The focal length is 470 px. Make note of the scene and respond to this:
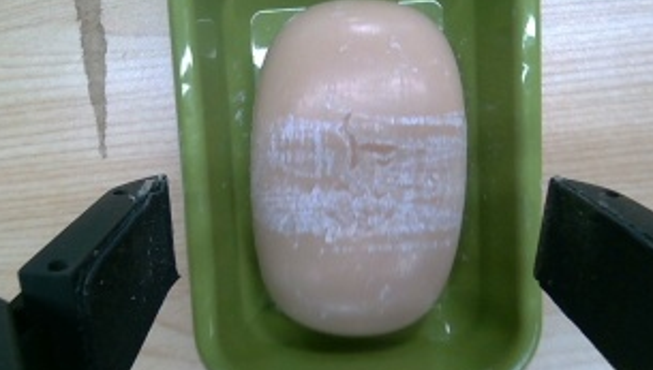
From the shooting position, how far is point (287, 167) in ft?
0.391

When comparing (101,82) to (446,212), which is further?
(101,82)

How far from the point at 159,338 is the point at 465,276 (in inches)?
4.17

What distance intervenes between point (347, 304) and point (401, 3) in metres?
0.090

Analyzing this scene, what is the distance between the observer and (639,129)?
155 mm

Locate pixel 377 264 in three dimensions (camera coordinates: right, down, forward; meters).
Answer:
(0.013, 0.021, 0.121)

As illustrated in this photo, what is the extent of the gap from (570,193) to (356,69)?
57mm

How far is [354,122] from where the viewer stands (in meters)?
0.117

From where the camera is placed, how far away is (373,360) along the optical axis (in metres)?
0.134

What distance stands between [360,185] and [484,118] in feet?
0.140

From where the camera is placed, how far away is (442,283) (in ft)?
0.424

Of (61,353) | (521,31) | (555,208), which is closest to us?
(61,353)

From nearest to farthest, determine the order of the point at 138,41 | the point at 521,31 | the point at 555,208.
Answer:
1. the point at 555,208
2. the point at 521,31
3. the point at 138,41

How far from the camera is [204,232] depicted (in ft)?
0.394

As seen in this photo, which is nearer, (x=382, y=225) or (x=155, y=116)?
(x=382, y=225)

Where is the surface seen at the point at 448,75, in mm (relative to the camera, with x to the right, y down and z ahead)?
(31, -28, 122)

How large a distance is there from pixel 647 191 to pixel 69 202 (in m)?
0.195

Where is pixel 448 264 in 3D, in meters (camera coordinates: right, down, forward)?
(0.033, 0.022, 0.128)

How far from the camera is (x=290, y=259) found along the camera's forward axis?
0.401 ft

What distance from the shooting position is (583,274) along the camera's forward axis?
0.288 ft

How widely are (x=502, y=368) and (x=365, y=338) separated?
0.039m

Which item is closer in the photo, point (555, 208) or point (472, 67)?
point (555, 208)

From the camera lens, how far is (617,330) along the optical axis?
0.263 feet
